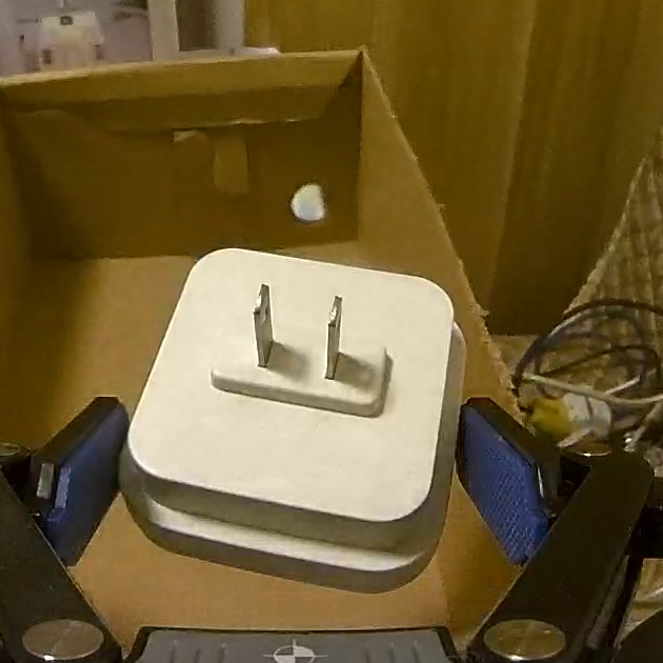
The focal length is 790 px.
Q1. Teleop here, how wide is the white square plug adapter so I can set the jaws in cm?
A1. 5.2 cm

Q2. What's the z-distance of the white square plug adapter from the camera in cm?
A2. 12.3 cm

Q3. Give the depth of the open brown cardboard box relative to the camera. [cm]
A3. 45.2 cm

